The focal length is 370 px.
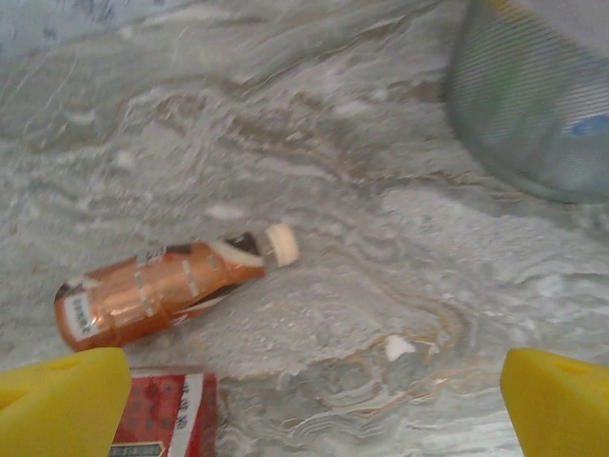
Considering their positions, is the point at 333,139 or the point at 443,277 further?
the point at 333,139

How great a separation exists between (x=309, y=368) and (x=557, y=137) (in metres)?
0.24

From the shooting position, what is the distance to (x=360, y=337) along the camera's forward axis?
0.28 m

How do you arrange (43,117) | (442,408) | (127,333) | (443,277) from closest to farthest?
(127,333) < (442,408) < (443,277) < (43,117)

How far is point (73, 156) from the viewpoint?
1.134 feet

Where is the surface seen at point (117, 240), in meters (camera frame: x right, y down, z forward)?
(-0.163, 0.010, 0.316)

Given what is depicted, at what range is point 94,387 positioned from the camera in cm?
8.1

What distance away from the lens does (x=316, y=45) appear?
385mm

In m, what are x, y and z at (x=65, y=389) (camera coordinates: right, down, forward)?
(-0.048, 0.031, 0.072)

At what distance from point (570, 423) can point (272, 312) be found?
238mm

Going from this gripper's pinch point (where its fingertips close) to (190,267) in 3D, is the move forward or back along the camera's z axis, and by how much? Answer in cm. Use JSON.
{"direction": "forward", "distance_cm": 16.1}

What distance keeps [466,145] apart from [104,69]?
36.7cm

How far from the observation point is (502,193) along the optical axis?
0.32 metres

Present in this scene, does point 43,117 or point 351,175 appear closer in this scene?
point 351,175

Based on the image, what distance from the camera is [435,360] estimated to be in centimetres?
27.7

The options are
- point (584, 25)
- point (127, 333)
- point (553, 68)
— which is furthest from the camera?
point (127, 333)

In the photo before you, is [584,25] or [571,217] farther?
[571,217]

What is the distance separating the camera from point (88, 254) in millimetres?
312

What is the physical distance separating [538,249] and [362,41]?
0.26m

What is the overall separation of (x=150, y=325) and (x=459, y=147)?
0.29 m

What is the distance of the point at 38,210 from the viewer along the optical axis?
327mm

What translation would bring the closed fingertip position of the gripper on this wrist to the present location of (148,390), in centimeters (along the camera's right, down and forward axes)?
(-9.4, 5.8, 12.1)

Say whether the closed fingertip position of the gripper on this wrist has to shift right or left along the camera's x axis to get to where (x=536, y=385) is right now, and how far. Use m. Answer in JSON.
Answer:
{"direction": "right", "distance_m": 0.047}

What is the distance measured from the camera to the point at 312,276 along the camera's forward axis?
30.1 centimetres

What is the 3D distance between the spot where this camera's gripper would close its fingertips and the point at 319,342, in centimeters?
19.7

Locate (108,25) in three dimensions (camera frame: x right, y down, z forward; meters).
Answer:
(-0.216, -0.218, 0.396)

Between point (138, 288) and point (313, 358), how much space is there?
0.13 metres
